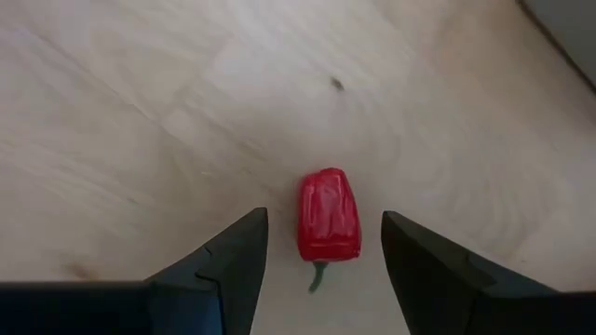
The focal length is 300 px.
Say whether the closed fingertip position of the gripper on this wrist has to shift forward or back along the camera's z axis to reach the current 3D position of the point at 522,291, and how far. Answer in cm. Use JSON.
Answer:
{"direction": "back", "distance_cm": 5.3}

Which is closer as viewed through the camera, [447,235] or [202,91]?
[202,91]

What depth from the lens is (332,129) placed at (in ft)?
0.428

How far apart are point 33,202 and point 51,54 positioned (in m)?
0.058

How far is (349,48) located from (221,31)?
5.3cm

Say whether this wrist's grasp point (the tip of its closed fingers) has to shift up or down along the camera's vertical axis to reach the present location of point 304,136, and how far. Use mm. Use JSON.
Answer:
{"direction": "up", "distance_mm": 33}

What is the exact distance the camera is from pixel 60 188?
0.389 ft

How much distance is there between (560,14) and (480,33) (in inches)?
1.10

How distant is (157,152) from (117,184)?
0.068 ft

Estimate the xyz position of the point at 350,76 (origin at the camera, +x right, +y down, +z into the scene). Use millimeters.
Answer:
(22, -40, 129)

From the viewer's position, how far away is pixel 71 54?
113 mm

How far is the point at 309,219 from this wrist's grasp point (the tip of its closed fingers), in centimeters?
0.7

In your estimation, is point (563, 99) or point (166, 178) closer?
point (166, 178)

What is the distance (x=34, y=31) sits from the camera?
11.1cm

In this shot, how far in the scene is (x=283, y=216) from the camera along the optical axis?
13.2 cm

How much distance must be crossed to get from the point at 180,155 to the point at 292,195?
0.050 m

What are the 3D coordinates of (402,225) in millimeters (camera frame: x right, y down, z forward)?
(31, 17, 92)

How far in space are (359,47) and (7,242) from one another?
16.2cm

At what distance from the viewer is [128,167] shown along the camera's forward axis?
0.397 feet

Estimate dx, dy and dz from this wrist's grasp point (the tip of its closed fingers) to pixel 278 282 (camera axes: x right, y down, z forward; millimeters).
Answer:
(-20, 32, 26)

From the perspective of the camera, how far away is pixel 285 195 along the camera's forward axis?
0.131 m

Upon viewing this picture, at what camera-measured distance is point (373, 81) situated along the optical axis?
130 millimetres

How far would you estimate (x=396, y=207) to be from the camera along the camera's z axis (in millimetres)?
139

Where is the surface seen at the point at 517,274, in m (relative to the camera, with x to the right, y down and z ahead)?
(0.047, 0.023, 0.064)

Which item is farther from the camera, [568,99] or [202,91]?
[568,99]
